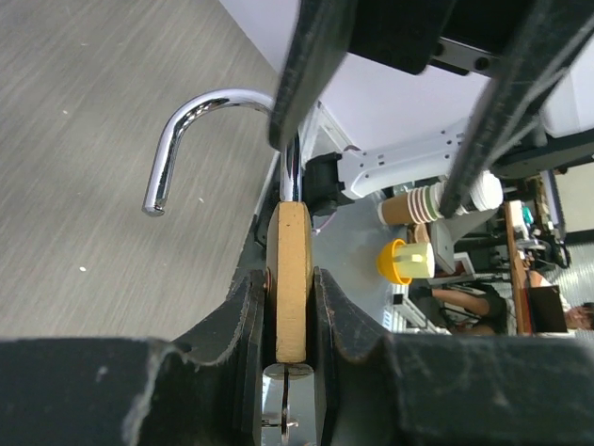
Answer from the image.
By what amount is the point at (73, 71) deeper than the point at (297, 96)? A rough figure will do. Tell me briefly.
It's 30 centimetres deeper.

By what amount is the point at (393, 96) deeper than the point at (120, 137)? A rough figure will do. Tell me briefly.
It's 35 centimetres deeper.

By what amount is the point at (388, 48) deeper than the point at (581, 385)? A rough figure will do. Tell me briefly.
It's 13 centimetres deeper.

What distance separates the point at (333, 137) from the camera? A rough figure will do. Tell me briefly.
Around 87 centimetres.

